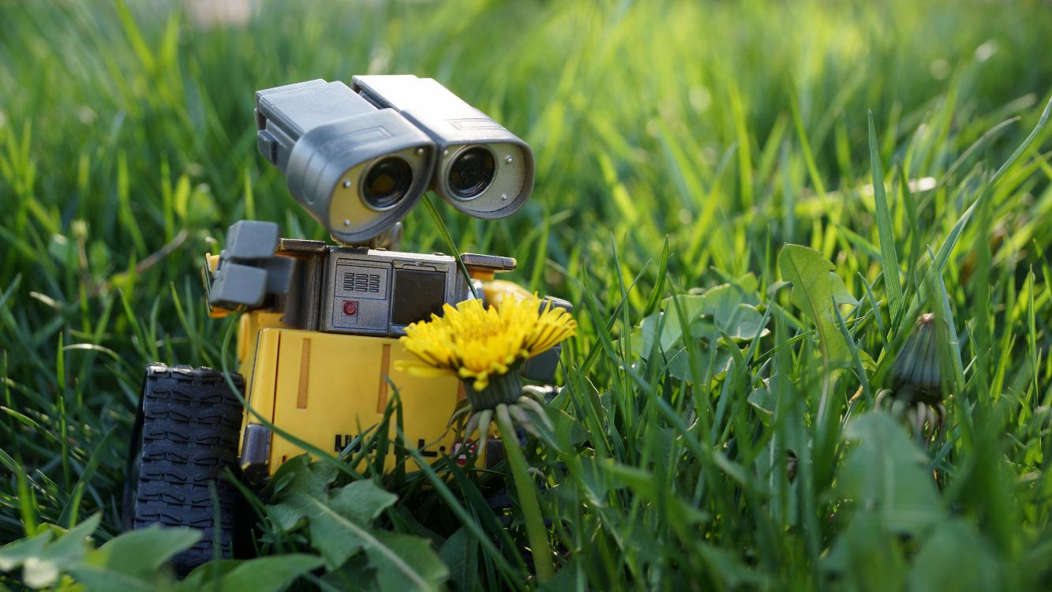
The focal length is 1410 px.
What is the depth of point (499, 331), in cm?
27.0
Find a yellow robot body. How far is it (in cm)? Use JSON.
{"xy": [350, 350], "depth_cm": 29.7}
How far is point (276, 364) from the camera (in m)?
0.295
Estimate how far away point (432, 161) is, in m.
0.278
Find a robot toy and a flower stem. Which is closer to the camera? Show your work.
Robot toy: pixel (329, 298), depth: about 29.8 cm
Flower stem: pixel (526, 499), depth: about 26.5 cm
Comparison: 26.5 < 29.8
Closer to the camera: flower stem
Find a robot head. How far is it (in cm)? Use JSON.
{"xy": [388, 151], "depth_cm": 26.8}
